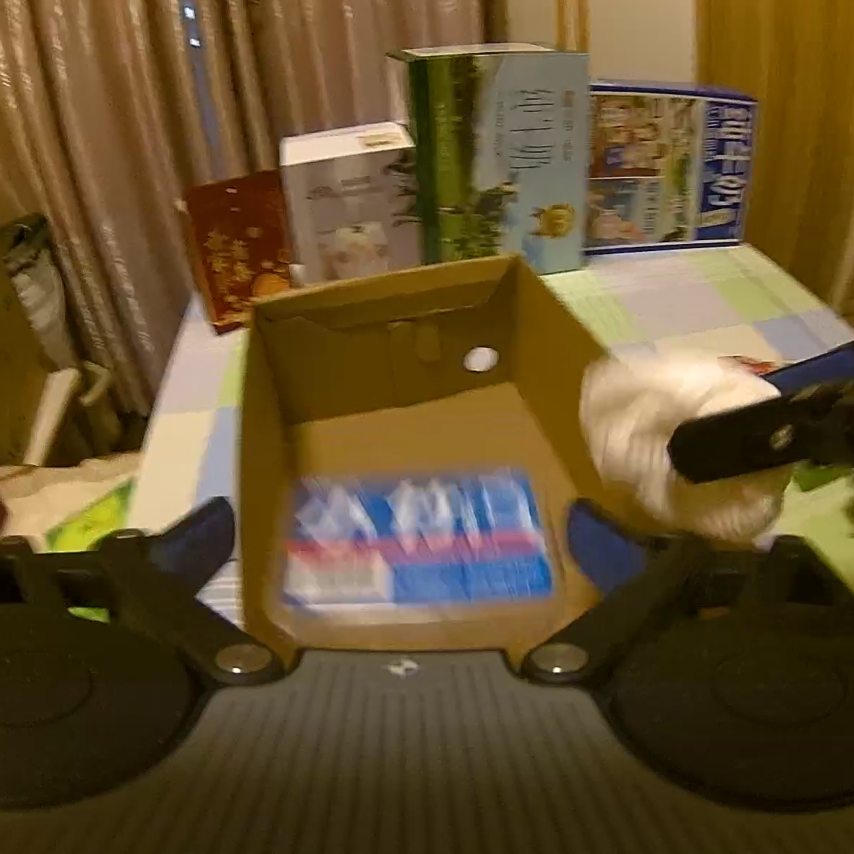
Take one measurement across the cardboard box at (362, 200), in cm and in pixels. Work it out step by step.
True span ≈ 13.4 cm
Edge pixels: (288, 211), (414, 193)
Span in the image = √((414 - 288)² + (211 - 193)²) = 127 px
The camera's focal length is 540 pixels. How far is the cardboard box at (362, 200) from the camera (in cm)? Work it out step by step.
Distance from the camera = focal length × true span / span in the image = 540 × 13.4 / 127 = 57.0 cm
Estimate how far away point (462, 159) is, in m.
0.535
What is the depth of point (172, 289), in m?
1.532
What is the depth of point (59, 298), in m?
1.271
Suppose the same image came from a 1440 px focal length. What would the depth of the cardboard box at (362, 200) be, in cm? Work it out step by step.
Distance from the camera = focal length × true span / span in the image = 1440 × 13.4 / 127 = 151.9 cm
